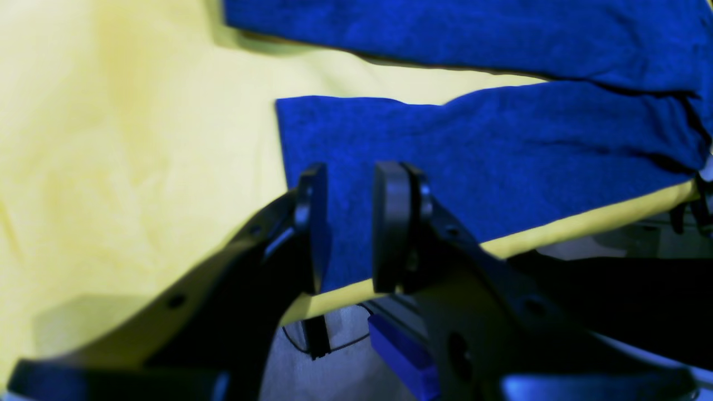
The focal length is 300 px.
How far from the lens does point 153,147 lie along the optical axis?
0.448 feet

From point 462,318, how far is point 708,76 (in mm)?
461

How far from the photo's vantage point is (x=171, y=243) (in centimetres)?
14.1

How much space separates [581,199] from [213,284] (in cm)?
29.2

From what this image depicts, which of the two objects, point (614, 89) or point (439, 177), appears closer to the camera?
point (439, 177)

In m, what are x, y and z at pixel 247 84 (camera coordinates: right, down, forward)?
(-0.057, -0.059, 0.150)

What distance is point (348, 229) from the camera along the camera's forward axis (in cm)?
17.2

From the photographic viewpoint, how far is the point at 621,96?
0.270 meters

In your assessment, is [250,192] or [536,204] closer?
[250,192]

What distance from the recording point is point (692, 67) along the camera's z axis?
0.304m

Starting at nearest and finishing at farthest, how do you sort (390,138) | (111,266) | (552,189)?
(111,266) < (390,138) < (552,189)

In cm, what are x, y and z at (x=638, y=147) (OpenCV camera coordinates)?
(25.4, -5.2, 27.6)

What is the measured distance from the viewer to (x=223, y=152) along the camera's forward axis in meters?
0.147

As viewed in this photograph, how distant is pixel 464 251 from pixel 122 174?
14.5 cm

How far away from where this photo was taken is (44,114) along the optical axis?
119 millimetres

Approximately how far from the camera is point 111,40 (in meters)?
0.127

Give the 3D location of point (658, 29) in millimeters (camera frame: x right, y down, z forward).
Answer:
(285, -168, 285)

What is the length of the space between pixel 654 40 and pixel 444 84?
0.250m

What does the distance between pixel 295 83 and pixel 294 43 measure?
21mm

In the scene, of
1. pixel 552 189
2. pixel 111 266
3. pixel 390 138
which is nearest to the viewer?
pixel 111 266

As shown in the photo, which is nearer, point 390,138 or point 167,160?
point 167,160

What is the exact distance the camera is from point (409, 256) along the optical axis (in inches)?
3.73

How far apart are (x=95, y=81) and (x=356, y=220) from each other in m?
0.134
